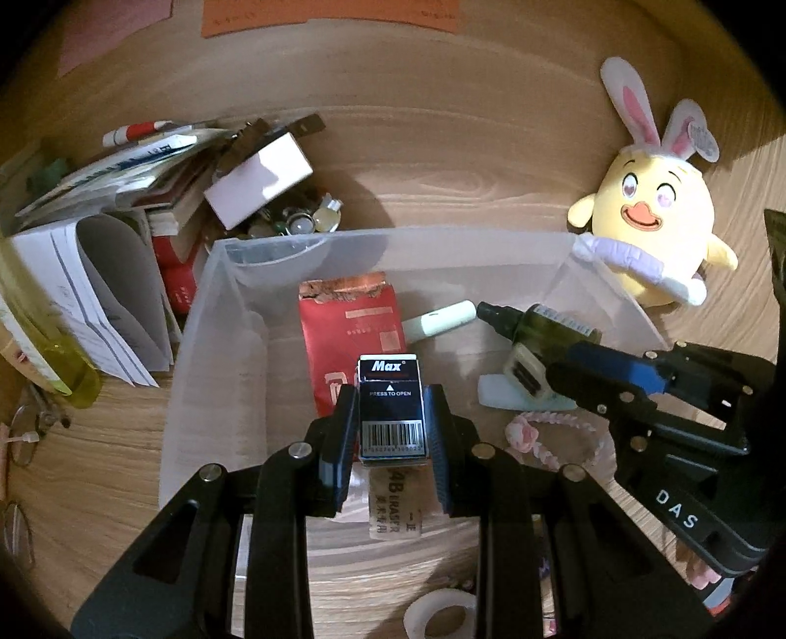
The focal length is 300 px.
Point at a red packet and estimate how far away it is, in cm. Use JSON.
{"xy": [350, 318], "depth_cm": 16.3}
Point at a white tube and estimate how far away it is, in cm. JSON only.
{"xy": [454, 316], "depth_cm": 21.1}
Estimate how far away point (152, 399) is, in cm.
15.7
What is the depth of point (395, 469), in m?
0.123
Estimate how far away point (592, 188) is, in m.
0.296
